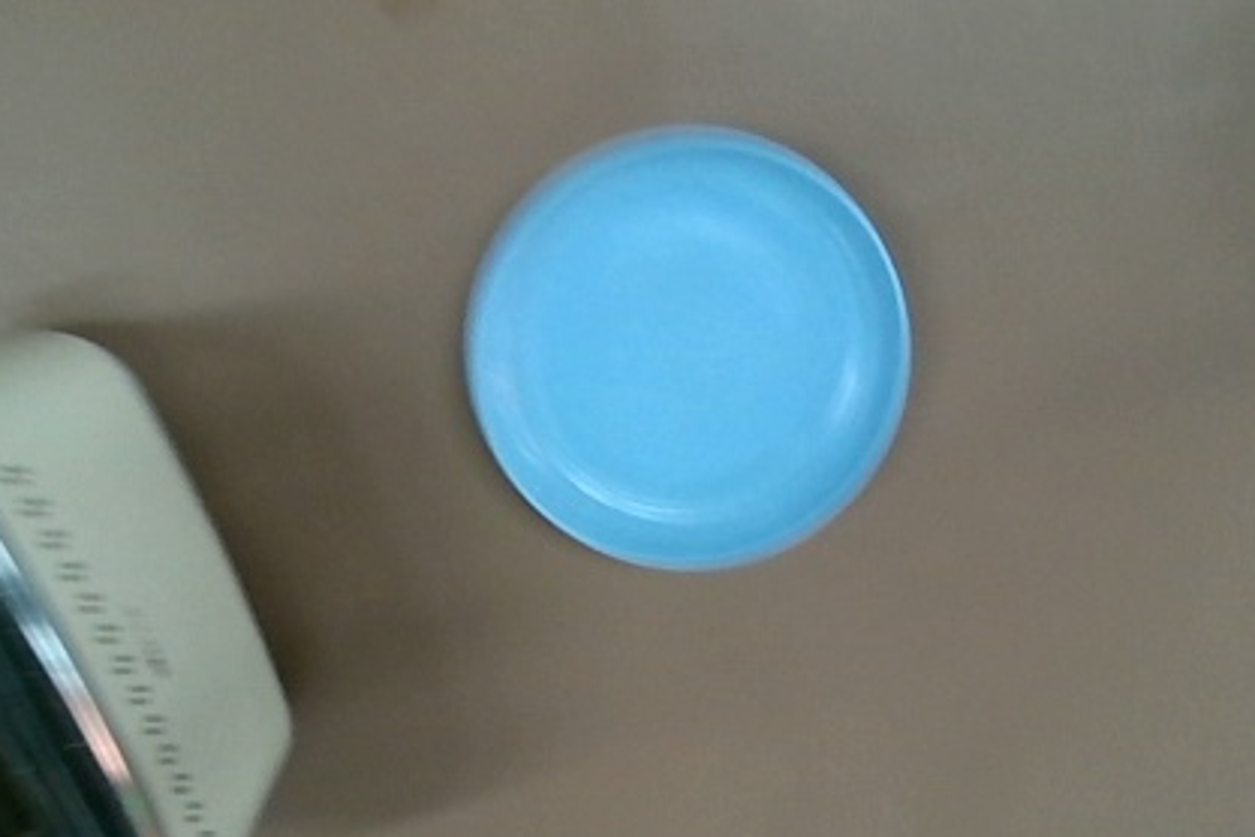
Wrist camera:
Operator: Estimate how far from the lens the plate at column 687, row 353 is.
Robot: 543 millimeters.
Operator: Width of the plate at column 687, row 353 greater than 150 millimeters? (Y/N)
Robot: Y.
